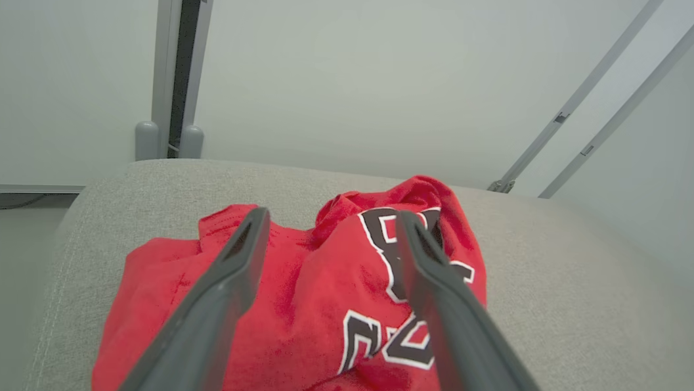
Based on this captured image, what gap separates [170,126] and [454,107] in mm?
669

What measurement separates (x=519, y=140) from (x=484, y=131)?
0.185 meters

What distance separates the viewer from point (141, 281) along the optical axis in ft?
0.525

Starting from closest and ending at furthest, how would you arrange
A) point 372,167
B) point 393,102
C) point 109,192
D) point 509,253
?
point 109,192, point 509,253, point 393,102, point 372,167

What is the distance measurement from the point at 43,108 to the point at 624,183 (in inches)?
52.52

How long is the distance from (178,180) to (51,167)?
420 mm

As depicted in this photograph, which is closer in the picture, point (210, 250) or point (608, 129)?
point (210, 250)

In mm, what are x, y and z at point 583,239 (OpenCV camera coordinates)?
(447, 83, 608)

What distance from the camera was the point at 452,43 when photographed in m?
0.701

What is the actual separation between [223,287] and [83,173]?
0.704 m

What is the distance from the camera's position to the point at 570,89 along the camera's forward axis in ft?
3.134

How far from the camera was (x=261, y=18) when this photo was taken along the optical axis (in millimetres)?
534

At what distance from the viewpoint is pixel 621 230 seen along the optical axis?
877 mm

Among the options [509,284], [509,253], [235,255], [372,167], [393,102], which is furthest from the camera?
[372,167]

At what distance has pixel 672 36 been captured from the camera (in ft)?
2.661

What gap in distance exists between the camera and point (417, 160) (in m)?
0.936

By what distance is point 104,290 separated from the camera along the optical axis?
22.4 cm

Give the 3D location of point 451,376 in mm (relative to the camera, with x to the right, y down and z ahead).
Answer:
(21, 37, 65)

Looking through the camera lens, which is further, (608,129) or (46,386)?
(608,129)

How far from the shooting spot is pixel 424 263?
83 mm

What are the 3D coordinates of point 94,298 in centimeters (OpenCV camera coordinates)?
(-18.4, 7.5, 21.9)

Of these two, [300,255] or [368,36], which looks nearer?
[300,255]

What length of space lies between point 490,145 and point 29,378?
3.557 ft
